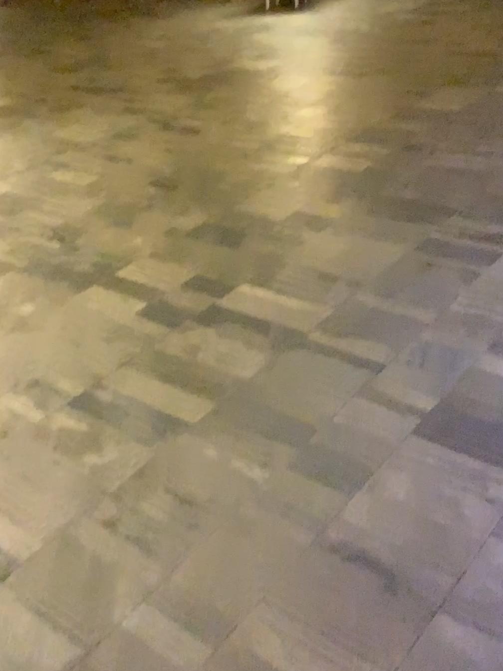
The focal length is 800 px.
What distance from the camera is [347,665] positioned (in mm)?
2289

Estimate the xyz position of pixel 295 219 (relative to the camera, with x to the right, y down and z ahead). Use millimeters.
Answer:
(276, -728, 4965)

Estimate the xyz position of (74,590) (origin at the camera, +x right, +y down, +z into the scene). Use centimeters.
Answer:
(-57, 81, 260)

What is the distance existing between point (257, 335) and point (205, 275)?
2.43 feet

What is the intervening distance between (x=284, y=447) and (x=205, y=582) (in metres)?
0.68

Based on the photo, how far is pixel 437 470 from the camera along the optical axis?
2.91m

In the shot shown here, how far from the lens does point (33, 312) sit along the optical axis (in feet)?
14.0

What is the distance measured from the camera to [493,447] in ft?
9.78

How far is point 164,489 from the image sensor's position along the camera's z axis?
2.98m

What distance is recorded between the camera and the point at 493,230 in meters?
4.58

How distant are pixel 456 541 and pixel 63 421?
5.49 feet

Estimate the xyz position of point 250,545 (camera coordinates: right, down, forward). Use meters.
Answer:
(0.00, 0.70, 2.71)

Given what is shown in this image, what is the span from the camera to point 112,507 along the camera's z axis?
2.92 metres

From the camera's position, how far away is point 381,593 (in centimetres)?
248

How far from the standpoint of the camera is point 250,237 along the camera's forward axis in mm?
4791

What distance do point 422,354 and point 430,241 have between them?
1187 mm
